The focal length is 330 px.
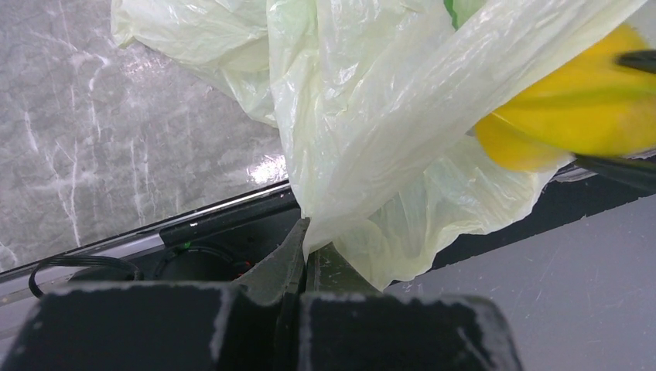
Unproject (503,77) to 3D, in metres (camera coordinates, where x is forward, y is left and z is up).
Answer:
(0.084, -0.045, 0.028)

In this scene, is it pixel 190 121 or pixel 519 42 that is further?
pixel 190 121

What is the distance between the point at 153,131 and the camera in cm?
23.8

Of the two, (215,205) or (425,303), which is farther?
(215,205)

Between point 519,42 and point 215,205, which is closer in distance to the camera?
point 519,42

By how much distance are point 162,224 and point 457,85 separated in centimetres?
24.9

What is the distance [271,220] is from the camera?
0.267m

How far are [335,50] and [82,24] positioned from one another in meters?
0.184

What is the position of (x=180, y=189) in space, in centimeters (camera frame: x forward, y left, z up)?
(25.6, 11.3, -0.2)

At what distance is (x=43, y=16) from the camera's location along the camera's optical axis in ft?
0.672

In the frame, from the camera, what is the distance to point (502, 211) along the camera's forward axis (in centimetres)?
15.1

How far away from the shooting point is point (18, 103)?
0.722 ft

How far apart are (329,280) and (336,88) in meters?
0.078

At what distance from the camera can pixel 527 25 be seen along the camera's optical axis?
3.02 inches

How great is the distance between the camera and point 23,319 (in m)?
0.271

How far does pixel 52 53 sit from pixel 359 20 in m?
0.208

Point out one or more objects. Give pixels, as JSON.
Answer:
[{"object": "bag", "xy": [372, 116]}]

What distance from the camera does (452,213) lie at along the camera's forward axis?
0.155m
